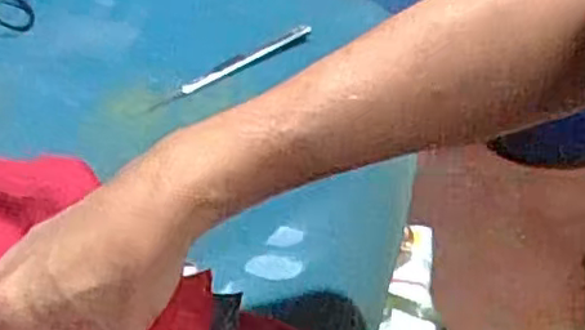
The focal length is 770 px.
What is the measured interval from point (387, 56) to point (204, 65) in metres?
0.274

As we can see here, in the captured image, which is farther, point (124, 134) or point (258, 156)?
point (124, 134)

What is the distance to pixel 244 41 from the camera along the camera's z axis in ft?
2.111

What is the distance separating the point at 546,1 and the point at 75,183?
1.002 ft

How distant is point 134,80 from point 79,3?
0.466 feet

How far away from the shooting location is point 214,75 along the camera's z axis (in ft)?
2.003

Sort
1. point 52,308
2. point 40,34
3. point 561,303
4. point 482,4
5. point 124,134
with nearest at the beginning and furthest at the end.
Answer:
point 52,308, point 482,4, point 124,134, point 40,34, point 561,303

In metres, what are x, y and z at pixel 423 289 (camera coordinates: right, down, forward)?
(0.199, 0.190, 1.166)

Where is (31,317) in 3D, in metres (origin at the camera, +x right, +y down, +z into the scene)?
(-0.113, 0.066, 0.339)

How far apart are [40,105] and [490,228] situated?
3.099 ft

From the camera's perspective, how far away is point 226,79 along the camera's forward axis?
2.016 ft

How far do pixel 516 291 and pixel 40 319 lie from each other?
1.105m

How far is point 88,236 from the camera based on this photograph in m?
0.351

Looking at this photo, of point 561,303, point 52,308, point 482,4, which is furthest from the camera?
point 561,303

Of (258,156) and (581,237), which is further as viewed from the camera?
(581,237)

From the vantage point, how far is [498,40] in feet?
1.211

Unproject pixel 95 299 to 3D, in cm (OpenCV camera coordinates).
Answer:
(-8.7, 6.0, 34.6)

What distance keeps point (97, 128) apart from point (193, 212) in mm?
249

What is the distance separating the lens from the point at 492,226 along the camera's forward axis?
53.51 inches

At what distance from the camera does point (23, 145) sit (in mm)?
566

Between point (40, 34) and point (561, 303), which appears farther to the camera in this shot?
point (561, 303)

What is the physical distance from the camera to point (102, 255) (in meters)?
0.347

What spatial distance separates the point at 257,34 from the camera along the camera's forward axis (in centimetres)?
65.3
